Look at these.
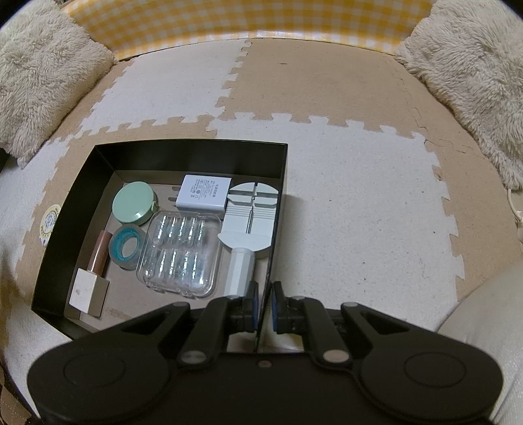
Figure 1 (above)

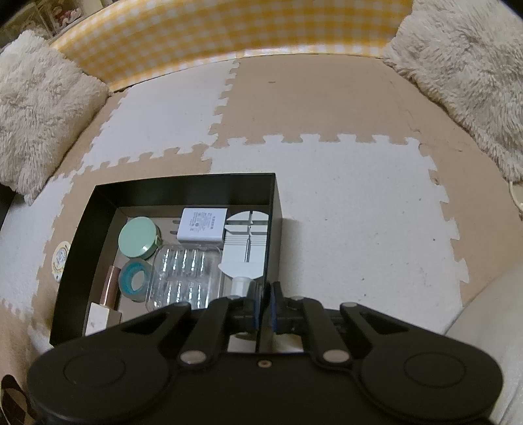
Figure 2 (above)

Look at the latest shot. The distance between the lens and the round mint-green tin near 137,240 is 23.3 cm.
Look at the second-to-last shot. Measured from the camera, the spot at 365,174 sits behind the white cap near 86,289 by 6.5 cm.
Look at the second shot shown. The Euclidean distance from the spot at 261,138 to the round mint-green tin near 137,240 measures 19.4 cm.
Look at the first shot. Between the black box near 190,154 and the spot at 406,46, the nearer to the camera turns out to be the black box near 190,154.
